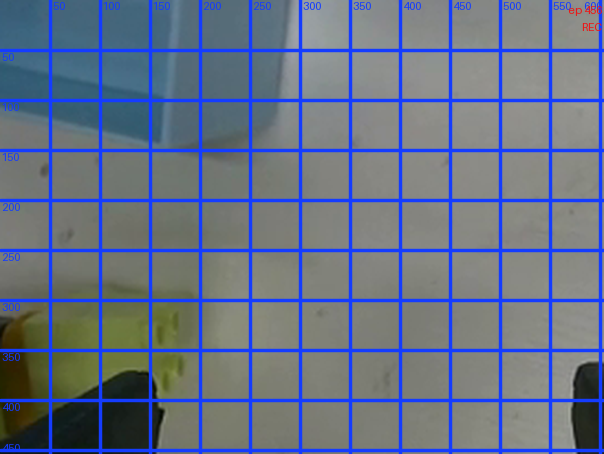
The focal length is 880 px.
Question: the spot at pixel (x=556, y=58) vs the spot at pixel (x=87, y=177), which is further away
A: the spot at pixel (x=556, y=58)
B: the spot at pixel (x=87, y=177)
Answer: B: the spot at pixel (x=87, y=177)

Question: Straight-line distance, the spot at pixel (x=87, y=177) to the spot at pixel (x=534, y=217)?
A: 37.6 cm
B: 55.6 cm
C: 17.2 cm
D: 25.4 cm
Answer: C: 17.2 cm

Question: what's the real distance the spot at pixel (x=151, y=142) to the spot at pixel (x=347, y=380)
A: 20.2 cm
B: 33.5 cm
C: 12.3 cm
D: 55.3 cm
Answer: C: 12.3 cm

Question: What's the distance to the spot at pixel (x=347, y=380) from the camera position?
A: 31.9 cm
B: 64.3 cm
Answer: A: 31.9 cm

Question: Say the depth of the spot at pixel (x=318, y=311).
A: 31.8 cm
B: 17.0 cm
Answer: A: 31.8 cm

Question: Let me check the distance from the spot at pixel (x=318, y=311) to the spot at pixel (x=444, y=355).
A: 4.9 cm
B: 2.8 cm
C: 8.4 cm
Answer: A: 4.9 cm

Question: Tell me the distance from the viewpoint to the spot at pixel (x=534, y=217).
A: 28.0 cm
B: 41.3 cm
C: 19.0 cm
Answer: A: 28.0 cm

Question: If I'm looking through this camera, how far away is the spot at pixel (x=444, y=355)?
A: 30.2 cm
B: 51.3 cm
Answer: A: 30.2 cm

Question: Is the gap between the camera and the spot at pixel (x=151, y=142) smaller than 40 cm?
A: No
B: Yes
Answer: B: Yes

